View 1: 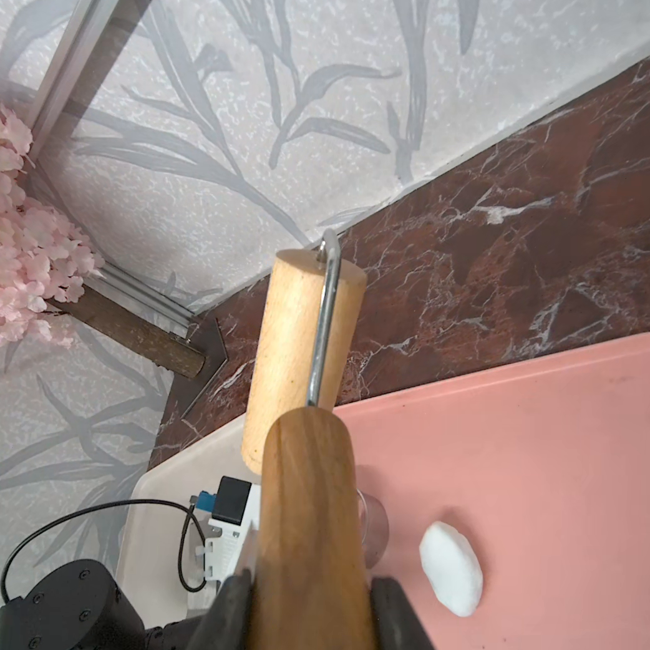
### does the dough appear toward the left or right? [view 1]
right

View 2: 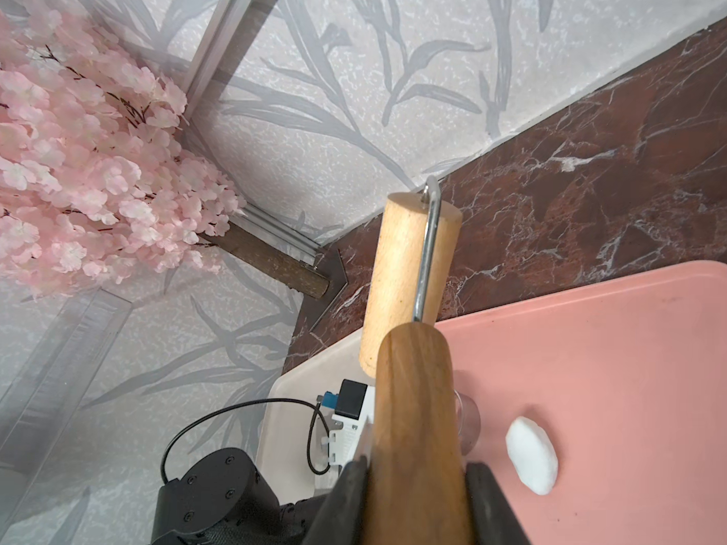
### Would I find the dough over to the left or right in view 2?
right

